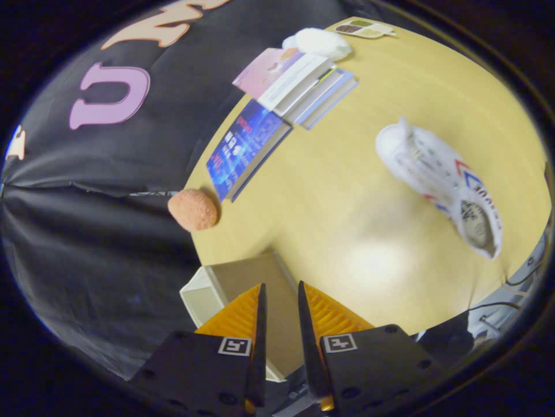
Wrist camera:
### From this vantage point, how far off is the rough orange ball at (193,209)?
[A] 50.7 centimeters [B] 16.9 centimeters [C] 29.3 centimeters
A

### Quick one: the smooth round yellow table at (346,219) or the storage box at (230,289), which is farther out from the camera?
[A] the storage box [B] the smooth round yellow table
B

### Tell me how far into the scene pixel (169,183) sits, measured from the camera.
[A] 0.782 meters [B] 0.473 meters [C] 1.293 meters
A

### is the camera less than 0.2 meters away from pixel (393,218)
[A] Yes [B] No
B

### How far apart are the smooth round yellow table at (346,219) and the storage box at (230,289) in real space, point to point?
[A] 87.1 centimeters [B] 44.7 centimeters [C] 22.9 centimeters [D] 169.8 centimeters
C

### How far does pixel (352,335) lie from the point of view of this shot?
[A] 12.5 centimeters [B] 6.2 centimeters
B

